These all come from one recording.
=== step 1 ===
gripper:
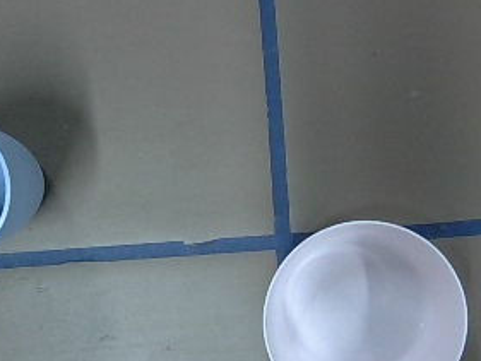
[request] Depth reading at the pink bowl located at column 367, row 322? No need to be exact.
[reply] The camera depth at the pink bowl located at column 367, row 322 is 0.51 metres.
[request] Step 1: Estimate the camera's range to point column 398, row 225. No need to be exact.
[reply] Seen from the camera, point column 398, row 225 lies at a depth of 0.51 metres.
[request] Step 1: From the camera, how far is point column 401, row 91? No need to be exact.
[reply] Judging by eye, point column 401, row 91 is 0.50 metres from the camera.
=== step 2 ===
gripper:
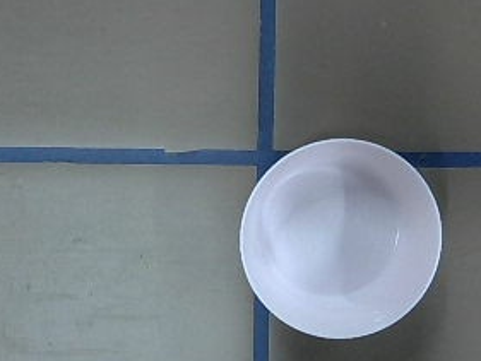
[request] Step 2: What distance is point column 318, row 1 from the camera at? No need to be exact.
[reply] Looking through the camera, point column 318, row 1 is about 0.50 metres away.
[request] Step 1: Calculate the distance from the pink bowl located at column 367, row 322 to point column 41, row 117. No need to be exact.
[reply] Measured in 3D, the distance from the pink bowl located at column 367, row 322 to point column 41, row 117 is 0.25 metres.
